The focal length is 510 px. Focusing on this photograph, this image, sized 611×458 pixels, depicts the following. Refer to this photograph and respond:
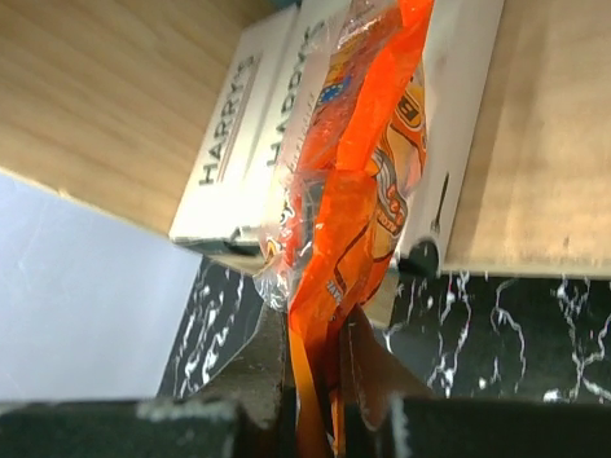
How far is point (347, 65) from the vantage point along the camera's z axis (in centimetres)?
13.9

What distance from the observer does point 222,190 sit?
307 millimetres

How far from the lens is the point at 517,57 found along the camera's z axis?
0.236 meters

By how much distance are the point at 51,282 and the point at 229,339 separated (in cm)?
24.9

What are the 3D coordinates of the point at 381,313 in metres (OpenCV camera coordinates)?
(0.073, 0.082, 0.485)

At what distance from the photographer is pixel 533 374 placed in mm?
380

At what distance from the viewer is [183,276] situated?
0.787 metres

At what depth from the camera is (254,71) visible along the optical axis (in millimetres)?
335

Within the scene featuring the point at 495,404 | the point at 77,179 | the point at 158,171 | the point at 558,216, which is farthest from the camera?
the point at 158,171

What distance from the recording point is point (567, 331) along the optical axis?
1.230 feet

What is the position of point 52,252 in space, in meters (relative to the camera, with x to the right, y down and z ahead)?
(-0.332, 0.032, 0.676)

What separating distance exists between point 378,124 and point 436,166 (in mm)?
98

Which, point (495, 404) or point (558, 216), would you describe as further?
point (558, 216)

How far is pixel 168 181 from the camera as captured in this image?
332 mm

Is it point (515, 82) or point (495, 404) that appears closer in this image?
point (495, 404)

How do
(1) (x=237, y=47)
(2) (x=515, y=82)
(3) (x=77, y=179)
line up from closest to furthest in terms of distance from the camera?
(2) (x=515, y=82), (3) (x=77, y=179), (1) (x=237, y=47)

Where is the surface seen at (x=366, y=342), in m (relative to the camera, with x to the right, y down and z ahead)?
(0.013, 0.023, 0.104)

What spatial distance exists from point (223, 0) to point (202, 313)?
0.459 m

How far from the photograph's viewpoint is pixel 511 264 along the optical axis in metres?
0.201

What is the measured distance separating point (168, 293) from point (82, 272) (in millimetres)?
134

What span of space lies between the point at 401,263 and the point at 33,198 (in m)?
0.595

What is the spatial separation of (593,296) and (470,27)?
0.245 meters

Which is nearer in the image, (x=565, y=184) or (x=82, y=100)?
(x=565, y=184)
